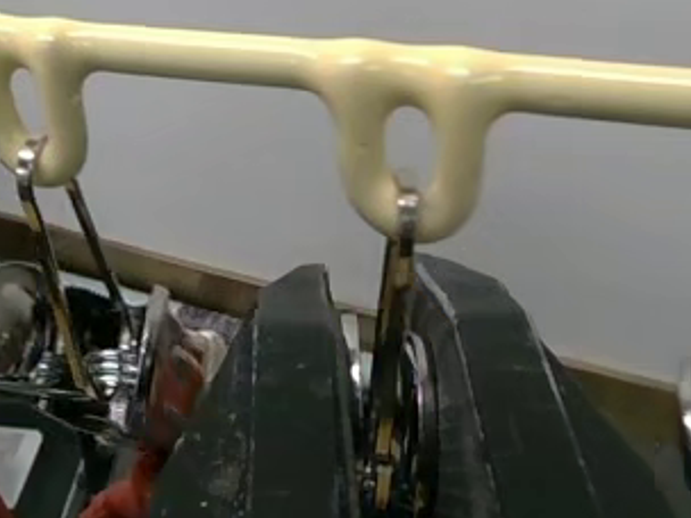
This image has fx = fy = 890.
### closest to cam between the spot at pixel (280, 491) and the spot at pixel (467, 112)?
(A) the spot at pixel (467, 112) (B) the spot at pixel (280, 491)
B

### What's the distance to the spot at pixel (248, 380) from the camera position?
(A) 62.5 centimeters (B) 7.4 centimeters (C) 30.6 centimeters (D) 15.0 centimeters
B

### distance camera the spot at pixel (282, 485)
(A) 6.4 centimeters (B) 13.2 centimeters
A

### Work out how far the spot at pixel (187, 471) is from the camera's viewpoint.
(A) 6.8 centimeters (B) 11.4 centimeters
A

